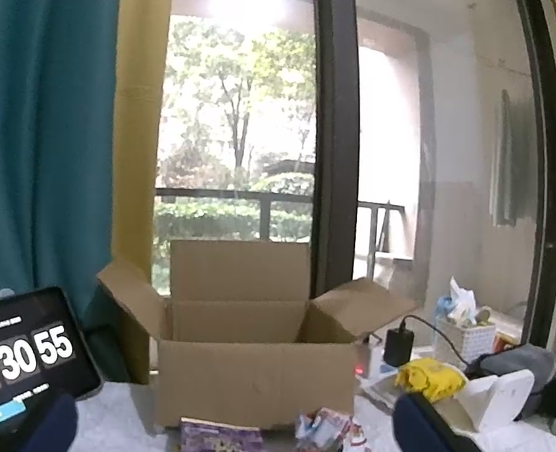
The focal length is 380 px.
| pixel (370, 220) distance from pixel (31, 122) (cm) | 69 |
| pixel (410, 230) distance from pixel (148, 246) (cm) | 60 |
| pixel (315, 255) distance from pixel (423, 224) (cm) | 33 |
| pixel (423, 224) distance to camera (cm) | 90 |
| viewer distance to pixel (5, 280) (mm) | 443 |
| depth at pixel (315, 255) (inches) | 30 |
